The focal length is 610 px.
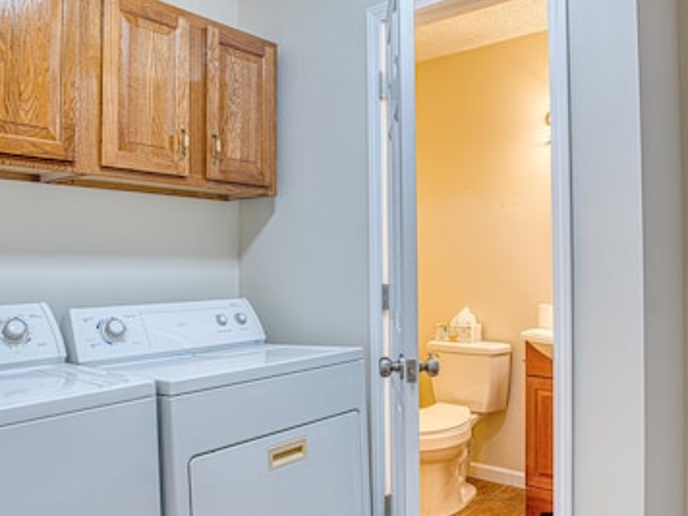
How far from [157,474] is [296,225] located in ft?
3.75

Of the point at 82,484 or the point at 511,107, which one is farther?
the point at 511,107

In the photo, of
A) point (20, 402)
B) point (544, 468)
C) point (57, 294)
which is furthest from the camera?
point (544, 468)

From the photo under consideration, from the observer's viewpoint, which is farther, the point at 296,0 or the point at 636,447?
the point at 296,0

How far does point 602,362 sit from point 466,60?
228cm

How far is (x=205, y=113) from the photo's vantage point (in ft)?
7.30

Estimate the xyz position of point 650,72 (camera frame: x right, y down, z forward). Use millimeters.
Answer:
(873, -528, 1682)

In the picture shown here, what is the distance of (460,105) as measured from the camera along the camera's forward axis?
3.44 metres

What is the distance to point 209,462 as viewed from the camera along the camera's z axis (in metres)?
1.60

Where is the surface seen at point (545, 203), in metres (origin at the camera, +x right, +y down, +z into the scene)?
(1.05, -0.28, 3.08)

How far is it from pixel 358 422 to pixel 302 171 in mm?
978

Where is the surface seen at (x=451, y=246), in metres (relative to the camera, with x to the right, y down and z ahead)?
(0.62, -0.07, 3.47)

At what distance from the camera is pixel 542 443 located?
2.75 metres

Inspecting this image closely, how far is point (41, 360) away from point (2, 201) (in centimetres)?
55

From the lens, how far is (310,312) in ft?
7.74

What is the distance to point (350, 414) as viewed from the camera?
203 centimetres

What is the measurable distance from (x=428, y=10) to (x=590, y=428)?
4.64 ft

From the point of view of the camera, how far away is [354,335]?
2.22m

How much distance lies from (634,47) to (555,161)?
0.36m

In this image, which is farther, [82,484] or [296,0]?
[296,0]

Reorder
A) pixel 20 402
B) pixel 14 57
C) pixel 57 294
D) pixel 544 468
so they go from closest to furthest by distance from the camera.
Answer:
1. pixel 20 402
2. pixel 14 57
3. pixel 57 294
4. pixel 544 468

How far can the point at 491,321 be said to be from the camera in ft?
10.8

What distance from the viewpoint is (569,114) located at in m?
1.70
